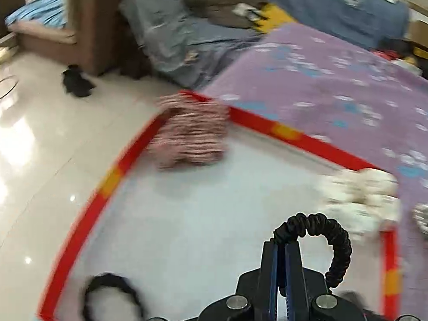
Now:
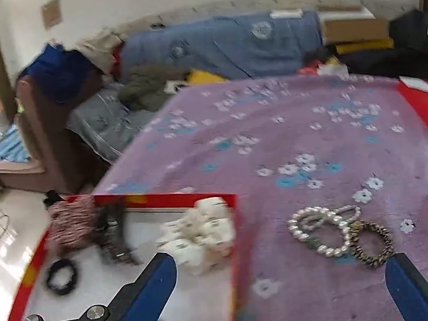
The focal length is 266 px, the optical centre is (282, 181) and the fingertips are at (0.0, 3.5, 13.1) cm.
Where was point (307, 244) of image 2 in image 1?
[424, 236]
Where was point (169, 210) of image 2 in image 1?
[314, 158]
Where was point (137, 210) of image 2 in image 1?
[278, 143]
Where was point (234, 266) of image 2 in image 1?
[390, 242]
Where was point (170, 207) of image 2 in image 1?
[318, 155]
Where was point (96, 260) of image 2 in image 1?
[224, 188]
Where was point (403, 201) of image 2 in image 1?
out of view
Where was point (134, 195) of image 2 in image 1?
[286, 127]
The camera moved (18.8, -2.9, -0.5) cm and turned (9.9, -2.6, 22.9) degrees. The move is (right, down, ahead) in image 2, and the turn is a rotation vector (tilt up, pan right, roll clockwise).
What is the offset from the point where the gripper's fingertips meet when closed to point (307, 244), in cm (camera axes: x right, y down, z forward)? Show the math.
Match in image 1: (424, 236)
Lens distortion: too large to triangulate
Estimated depth ≈ 28.3 cm
Right of the camera ≈ 2.7 cm
Down from the camera ≈ 6.9 cm
From the fingertips = (right, down, depth) - fingertips = (2.7, 6.9, 28.3) - (0.0, 3.5, 13.1) = (2.7, 3.4, 15.2) cm
Would the fingertips close on that exact spot? no
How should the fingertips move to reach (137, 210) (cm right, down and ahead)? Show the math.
Match in image 1: (278, 143)
Lens distortion: too large to triangulate
Estimated depth ≈ 30.8 cm
Right of the camera ≈ -18.8 cm
Down from the camera ≈ 3.8 cm
From the fingertips = (right, down, depth) - fingertips = (-18.8, 3.8, 30.8) - (0.0, 3.5, 13.1) = (-18.8, 0.3, 17.7) cm
Would the fingertips close on that exact spot? no
